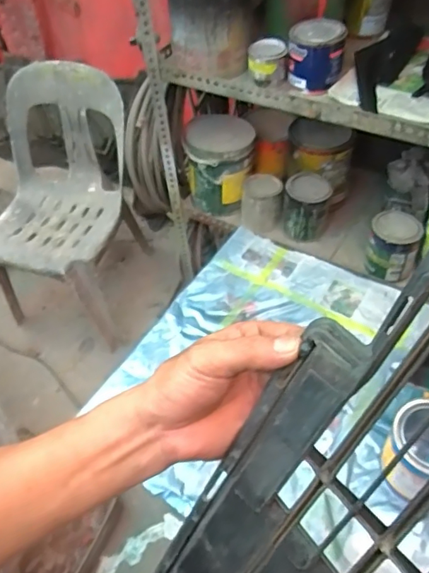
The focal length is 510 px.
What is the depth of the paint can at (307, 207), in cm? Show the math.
Edges: (307, 171), (307, 242)
True span: about 17.1 cm
Span in pixels = 242 - 171 = 71 px
Depth = focal length * true span / span in pixels = 510 * 17.1 / 71 = 122.8 cm
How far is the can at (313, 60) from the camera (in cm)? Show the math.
Edges: (317, 18), (317, 94)
True span: about 14.4 cm
Span in pixels = 94 - 18 = 76 px
Depth = focal length * true span / span in pixels = 510 * 14.4 / 76 = 96.6 cm
